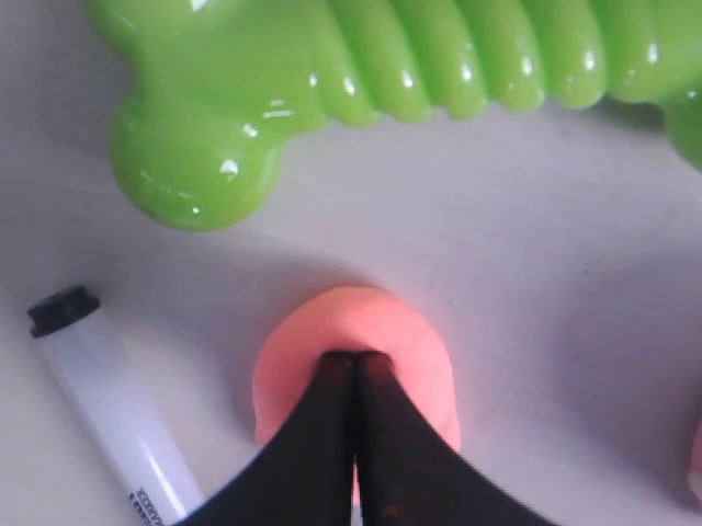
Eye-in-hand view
the green ribbed toy located at (239, 76) left/right of gripper	left
